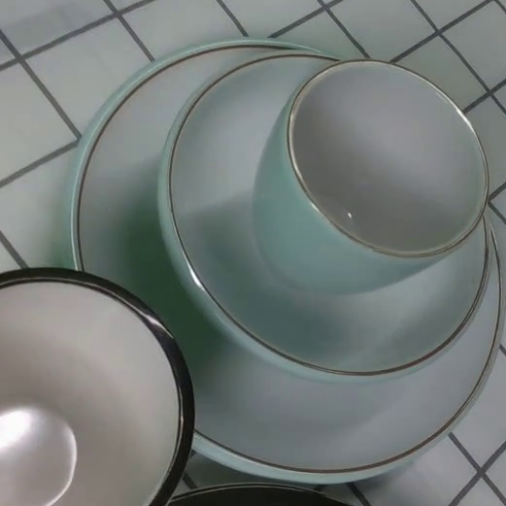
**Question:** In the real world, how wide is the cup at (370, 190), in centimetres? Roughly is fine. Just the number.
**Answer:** 8

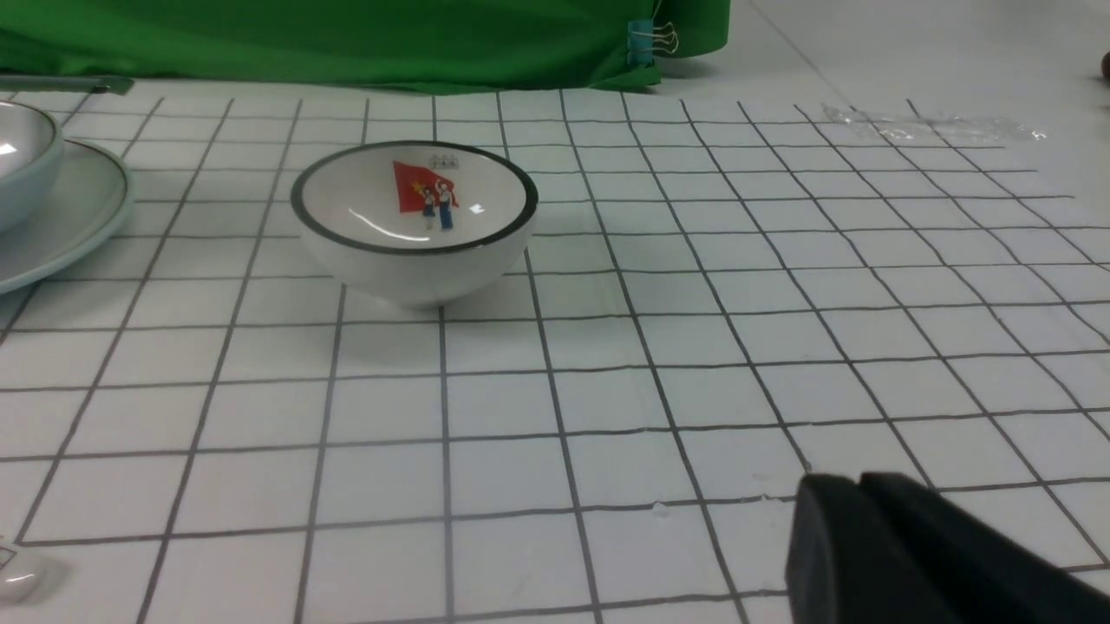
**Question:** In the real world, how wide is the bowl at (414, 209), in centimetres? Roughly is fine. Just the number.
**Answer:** 11

